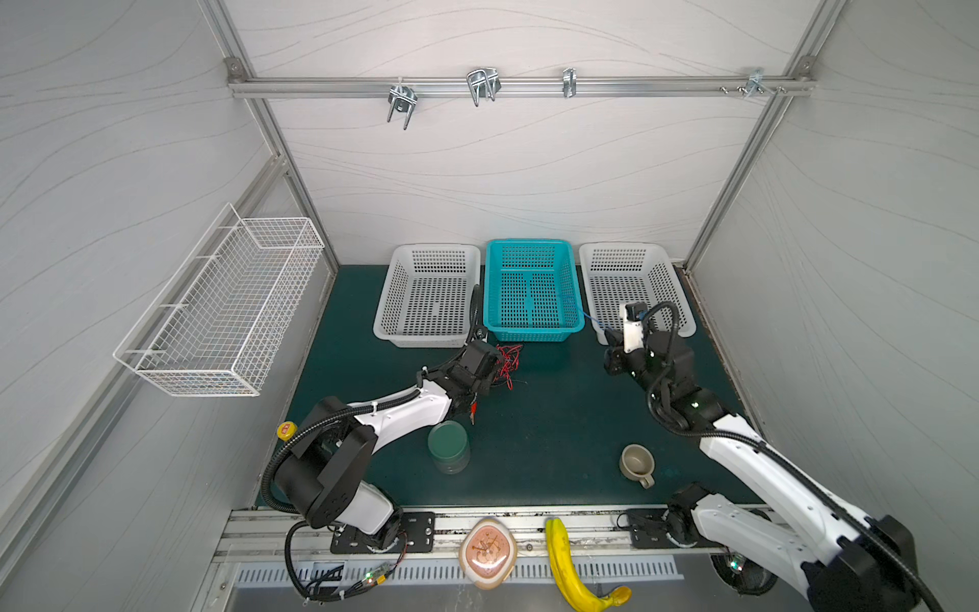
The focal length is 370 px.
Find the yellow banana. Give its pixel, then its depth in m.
(559, 554), 0.679 m
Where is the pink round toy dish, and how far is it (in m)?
(489, 553), 0.704 m
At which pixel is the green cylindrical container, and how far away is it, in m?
(449, 450), 0.752 m
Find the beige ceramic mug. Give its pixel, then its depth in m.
(637, 461), 0.841 m
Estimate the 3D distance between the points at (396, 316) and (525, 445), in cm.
50.4
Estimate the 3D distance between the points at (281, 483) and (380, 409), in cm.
13.7
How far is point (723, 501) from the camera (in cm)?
63.2
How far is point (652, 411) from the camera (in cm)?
60.0
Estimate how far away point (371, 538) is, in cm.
62.7
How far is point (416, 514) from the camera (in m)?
0.769
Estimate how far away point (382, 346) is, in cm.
103.4
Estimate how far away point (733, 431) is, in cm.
53.2
